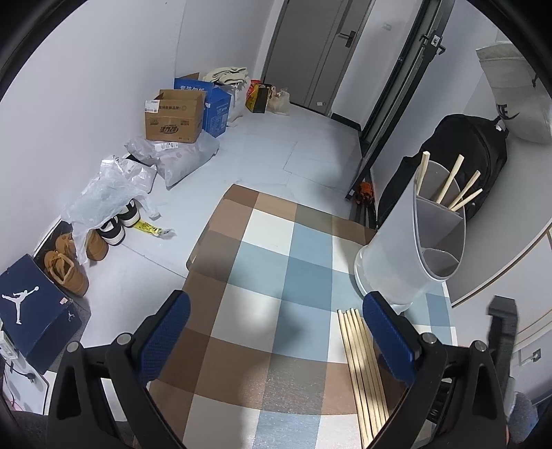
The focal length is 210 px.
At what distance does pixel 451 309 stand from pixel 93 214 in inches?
38.78

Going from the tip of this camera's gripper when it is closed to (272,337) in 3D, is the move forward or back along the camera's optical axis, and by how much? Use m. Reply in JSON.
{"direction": "forward", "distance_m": 0.072}

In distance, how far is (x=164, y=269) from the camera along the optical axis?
0.632 m

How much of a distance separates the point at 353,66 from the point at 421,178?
90.55 inches

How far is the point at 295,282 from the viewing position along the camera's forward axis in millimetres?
252

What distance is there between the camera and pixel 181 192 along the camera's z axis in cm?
85.4

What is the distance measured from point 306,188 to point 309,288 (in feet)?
2.984

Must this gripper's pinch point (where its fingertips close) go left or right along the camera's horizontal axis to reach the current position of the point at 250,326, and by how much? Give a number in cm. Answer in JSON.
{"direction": "left", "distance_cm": 2.5}

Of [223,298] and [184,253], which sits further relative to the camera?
[184,253]

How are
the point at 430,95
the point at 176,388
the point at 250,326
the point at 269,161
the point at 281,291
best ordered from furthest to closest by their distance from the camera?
the point at 269,161 → the point at 430,95 → the point at 281,291 → the point at 250,326 → the point at 176,388

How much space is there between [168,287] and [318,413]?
588 mm

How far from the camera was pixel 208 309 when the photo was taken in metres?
0.202

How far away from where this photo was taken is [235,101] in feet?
3.879

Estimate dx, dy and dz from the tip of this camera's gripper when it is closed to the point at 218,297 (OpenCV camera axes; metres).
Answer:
(-0.061, 0.031, 0.084)

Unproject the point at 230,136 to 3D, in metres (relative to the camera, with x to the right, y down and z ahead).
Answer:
(-0.287, -0.635, 1.245)

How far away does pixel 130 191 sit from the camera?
0.623 metres

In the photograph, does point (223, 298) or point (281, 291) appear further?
point (281, 291)

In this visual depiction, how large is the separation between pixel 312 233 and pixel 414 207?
161mm

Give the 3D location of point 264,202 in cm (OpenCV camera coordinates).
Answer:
(-1.7, -5.1, 32.5)

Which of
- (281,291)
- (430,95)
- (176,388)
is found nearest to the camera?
(176,388)

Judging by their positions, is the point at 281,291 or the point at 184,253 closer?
the point at 281,291

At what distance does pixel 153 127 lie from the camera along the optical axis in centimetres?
77.9

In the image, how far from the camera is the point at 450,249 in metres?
0.208

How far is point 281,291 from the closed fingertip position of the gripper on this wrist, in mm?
113

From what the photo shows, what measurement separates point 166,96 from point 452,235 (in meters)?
1.183

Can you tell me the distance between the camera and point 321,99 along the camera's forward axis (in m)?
1.988

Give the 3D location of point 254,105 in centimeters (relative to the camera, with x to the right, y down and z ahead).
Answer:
(-18.2, -110.2, 156.1)
